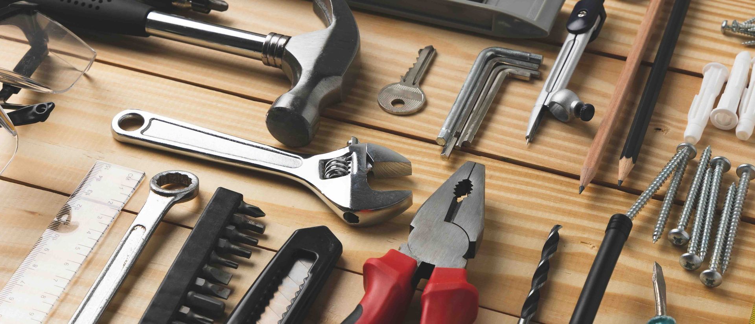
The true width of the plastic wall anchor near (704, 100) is 1.0 cm.
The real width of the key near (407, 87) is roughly 2.0 cm.
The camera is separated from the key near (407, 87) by 46.5 cm.
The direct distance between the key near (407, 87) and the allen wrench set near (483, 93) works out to 4.2 cm.
